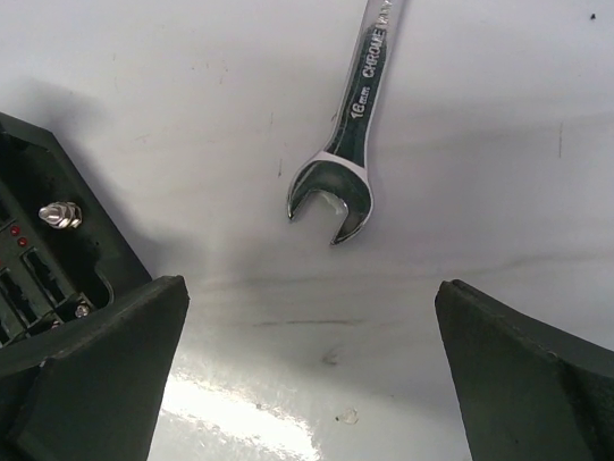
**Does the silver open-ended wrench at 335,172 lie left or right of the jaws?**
I'd say right.

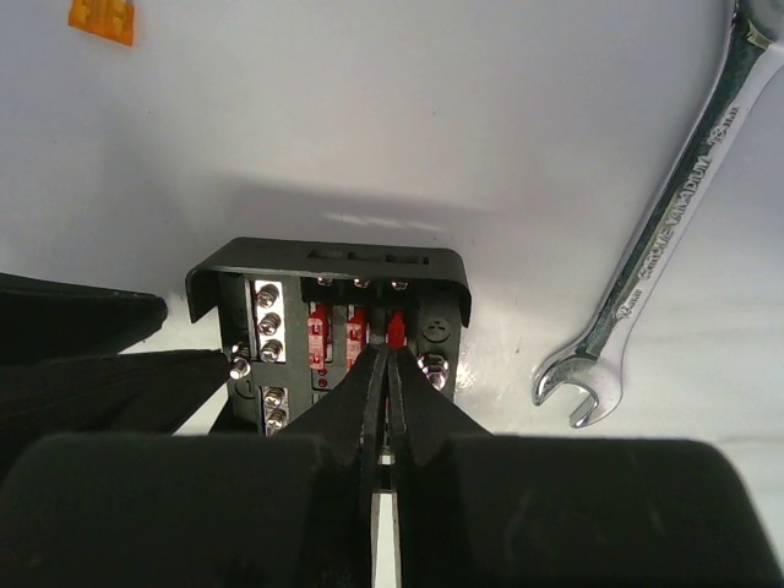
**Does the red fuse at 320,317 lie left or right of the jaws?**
I'd say left.

